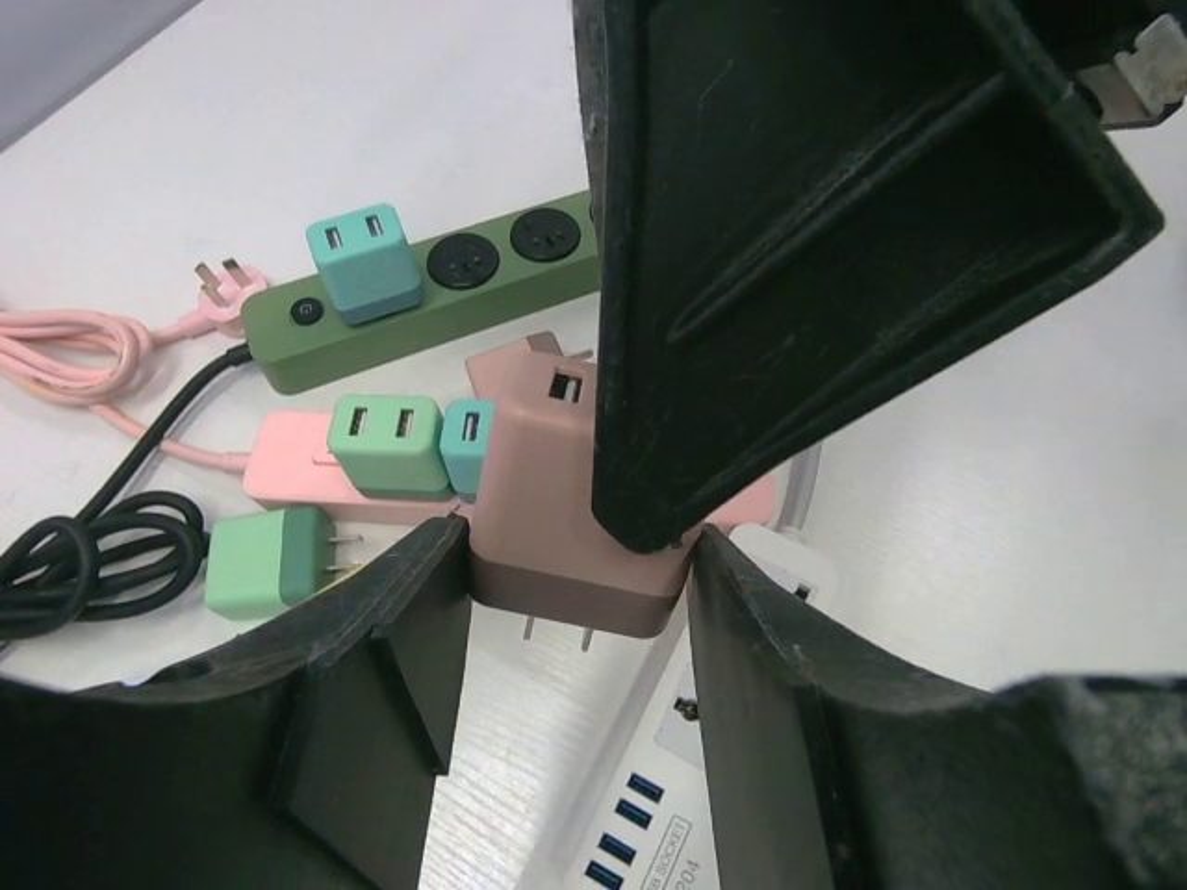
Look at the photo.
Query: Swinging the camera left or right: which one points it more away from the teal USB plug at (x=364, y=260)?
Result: right
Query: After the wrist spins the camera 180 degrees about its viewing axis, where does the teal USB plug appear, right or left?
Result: right
